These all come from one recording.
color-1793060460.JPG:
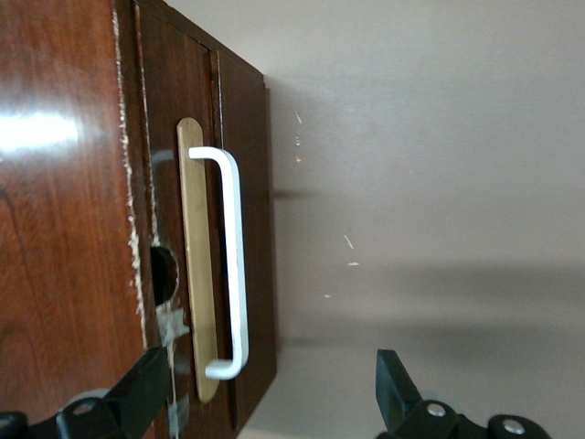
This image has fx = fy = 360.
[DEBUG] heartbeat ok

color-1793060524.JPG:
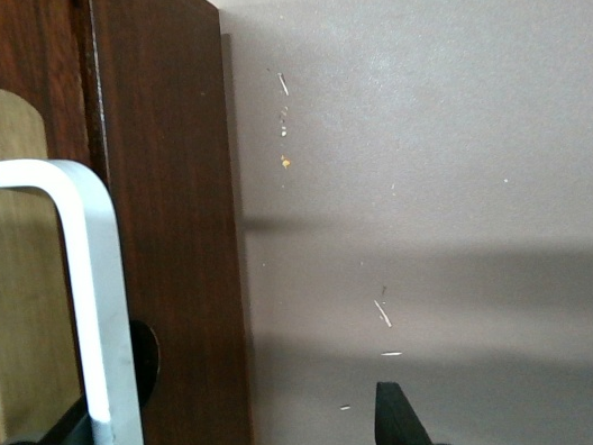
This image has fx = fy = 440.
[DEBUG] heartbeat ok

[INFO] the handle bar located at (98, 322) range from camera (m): 0.116
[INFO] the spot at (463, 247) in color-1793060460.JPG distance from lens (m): 0.346
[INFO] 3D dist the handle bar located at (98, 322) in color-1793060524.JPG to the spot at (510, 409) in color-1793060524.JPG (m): 0.217
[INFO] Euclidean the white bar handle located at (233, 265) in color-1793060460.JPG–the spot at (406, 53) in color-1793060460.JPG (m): 0.261
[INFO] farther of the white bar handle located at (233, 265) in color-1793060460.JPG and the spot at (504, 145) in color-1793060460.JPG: spot at (504, 145) in color-1793060460.JPG
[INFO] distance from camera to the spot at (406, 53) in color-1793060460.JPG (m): 0.338
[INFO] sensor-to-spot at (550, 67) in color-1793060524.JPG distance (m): 0.207
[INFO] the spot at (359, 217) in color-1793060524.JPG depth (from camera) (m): 0.245
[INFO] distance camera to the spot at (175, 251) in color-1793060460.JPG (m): 0.230
